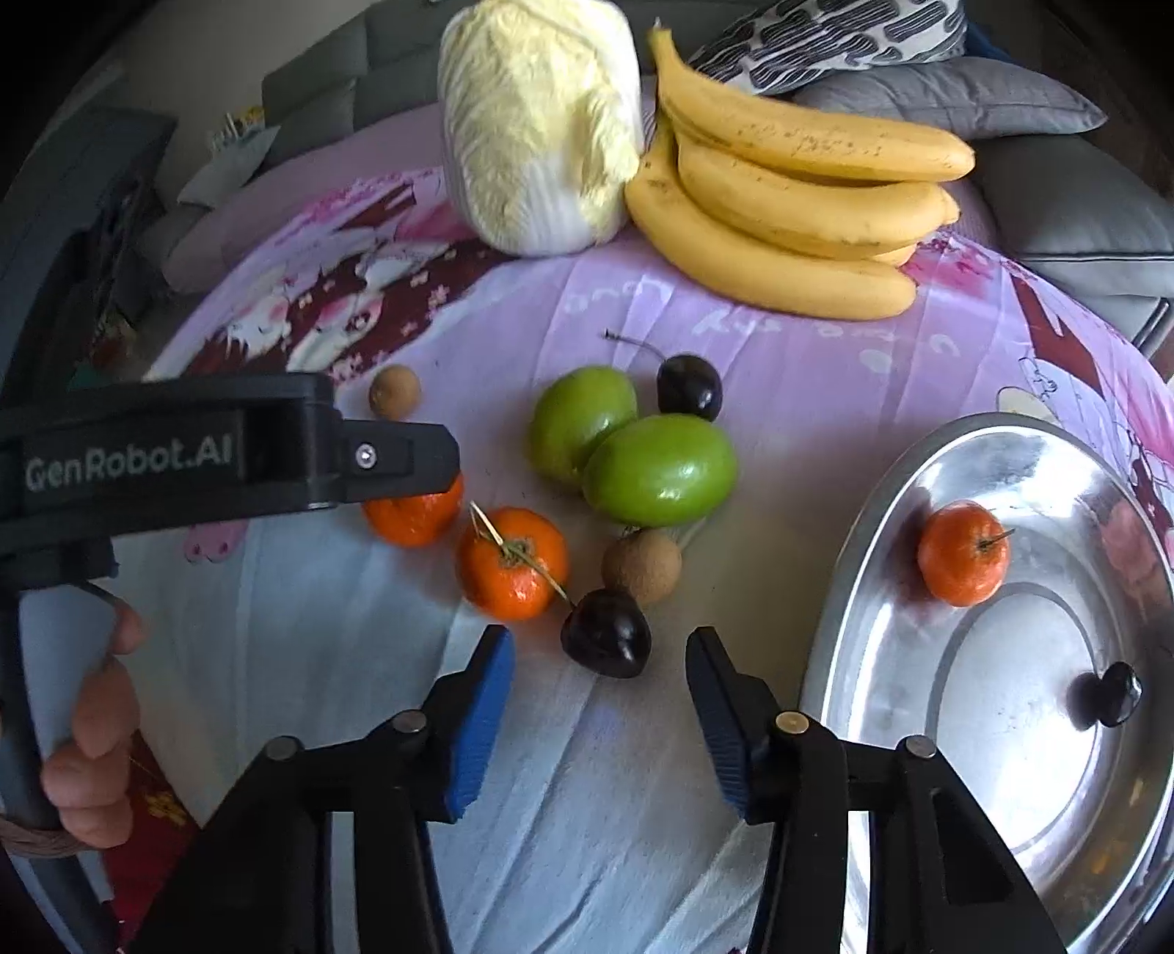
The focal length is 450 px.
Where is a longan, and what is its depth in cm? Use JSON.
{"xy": [643, 566], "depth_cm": 13.6}
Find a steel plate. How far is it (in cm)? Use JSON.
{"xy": [881, 661], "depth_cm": 12.4}
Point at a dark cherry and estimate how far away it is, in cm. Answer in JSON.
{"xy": [606, 633], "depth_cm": 12.6}
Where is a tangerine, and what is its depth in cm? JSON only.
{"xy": [962, 552], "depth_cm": 11.1}
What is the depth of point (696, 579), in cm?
14.7
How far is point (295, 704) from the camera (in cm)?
14.2
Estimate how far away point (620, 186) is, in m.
0.192
